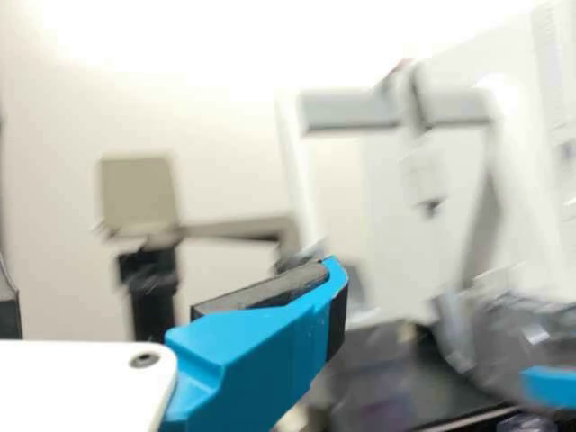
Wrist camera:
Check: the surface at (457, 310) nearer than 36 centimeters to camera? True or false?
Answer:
false
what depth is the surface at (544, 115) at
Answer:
47.9 centimeters
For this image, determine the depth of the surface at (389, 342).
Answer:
39.6 centimeters
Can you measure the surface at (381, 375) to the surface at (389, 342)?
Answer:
3.3 centimeters
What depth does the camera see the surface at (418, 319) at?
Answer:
66.9 centimeters
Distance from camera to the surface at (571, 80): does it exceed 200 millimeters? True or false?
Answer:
true
